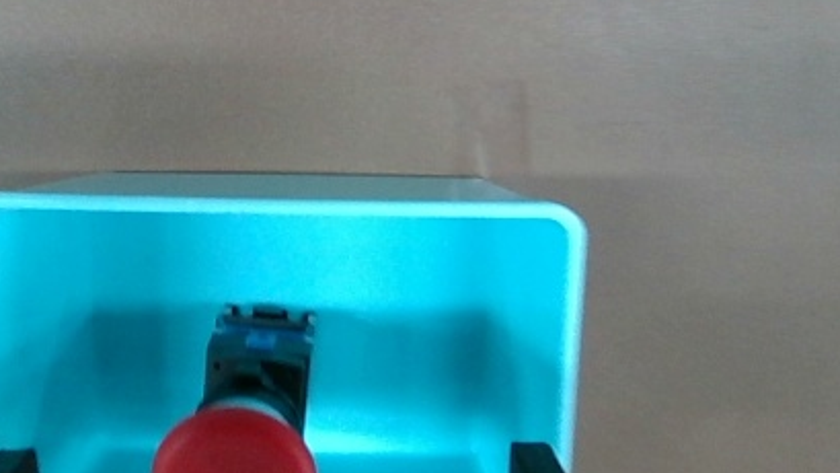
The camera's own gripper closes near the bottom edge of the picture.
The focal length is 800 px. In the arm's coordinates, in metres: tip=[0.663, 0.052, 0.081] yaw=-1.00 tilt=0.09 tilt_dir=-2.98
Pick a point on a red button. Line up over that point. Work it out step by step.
Red button: at (233, 467)
Where the gripper would land: (292, 386)
Gap right in the image ≈ -0.013 m
Gap up in the image ≈ -0.011 m
Image right, in the arm's axes = (cos(yaw), sin(yaw)) = (cos(-1.00), sin(-1.00)) = (0.540, -0.841)
Image up, in the arm's axes = (-sin(yaw), cos(yaw)) = (0.841, 0.540)
Move = gap right · image right + gap up · image up = -0.013 · (0.540, -0.841) + (-0.011) · (0.841, 0.540) = (-0.016, 0.005) m
New position = tip + move = (0.663, 0.052) + (-0.016, 0.005) = (0.647, 0.057) m
Distance to move = √((-0.016)² + 0.005²) = 0.017 m
Lined up already (within 0.02 m)? 0.017 < 0.02, so yes
